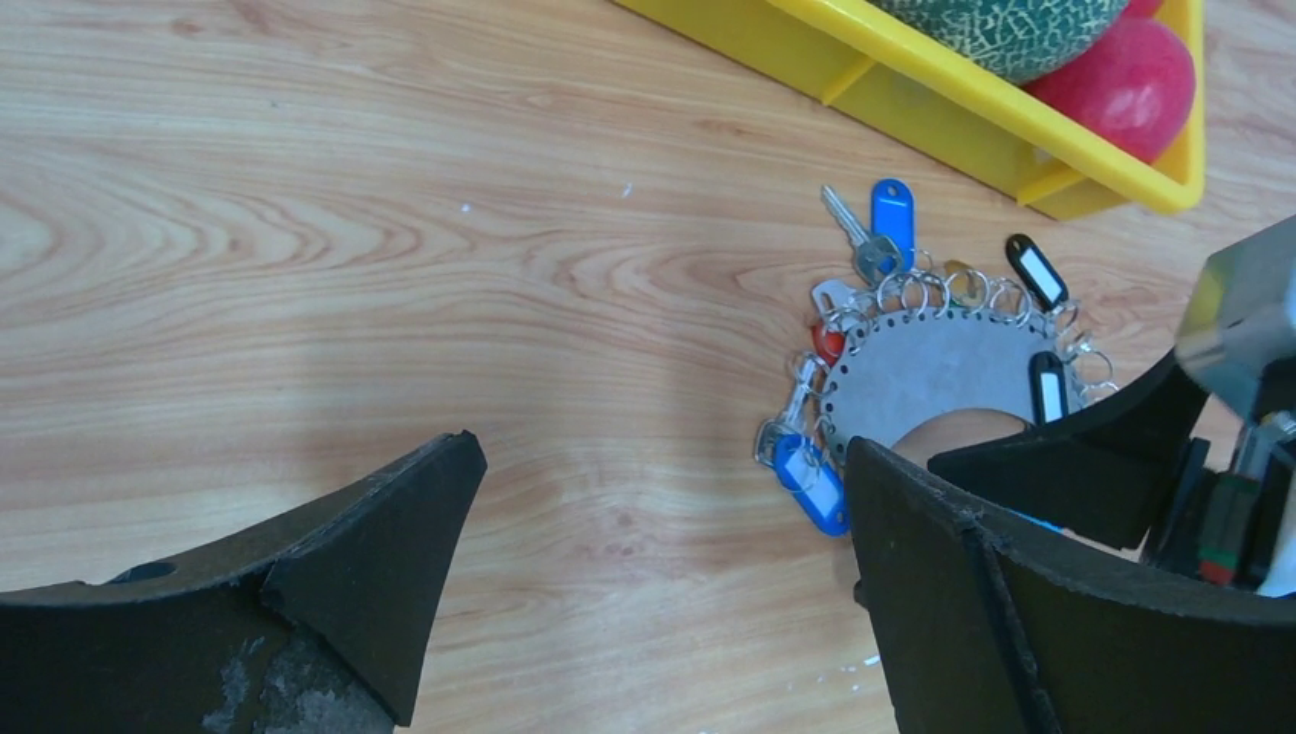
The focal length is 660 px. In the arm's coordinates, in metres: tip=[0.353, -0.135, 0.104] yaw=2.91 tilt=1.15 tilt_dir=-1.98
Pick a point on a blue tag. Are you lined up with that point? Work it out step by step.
Blue tag: at (893, 198)
Spot straight below the gripper: (554, 476)
Offset right in the picture ~ 0.157 m
Offset up in the picture ~ 0.136 m
Picture right, in the arm's axes = (cos(yaw), sin(yaw)) = (cos(2.91), sin(2.91)) = (-0.973, 0.230)
Picture up, in the arm's axes = (-sin(yaw), cos(yaw)) = (-0.230, -0.973)
Move = offset right * picture right + offset up * picture up = 0.157 * (-0.973, 0.230) + 0.136 * (-0.230, -0.973) = (-0.184, -0.096) m
New position = tip + move = (0.353, -0.135) + (-0.184, -0.096) = (0.169, -0.231) m
Length of the move = sqrt((-0.184)**2 + (-0.096)**2) = 0.208 m
Lined up (within 0.02 m)? 0.208 >= 0.02, so no
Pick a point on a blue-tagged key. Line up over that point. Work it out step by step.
Blue-tagged key: at (807, 480)
Spot straight below the gripper: (554, 476)
Offset right in the picture ~ 0.103 m
Offset up in the picture ~ 0.001 m
Picture right, in the arm's axes = (cos(yaw), sin(yaw)) = (cos(2.91), sin(2.91)) = (-0.973, 0.230)
Picture up, in the arm's axes = (-sin(yaw), cos(yaw)) = (-0.230, -0.973)
Move = offset right * picture right + offset up * picture up = 0.103 * (-0.973, 0.230) + 0.001 * (-0.230, -0.973) = (-0.100, 0.023) m
New position = tip + move = (0.353, -0.135) + (-0.100, 0.023) = (0.253, -0.112) m
Length of the move = sqrt((-0.100)**2 + 0.023**2) = 0.103 m
Already lined up (within 0.02 m)? 0.103 >= 0.02, so no
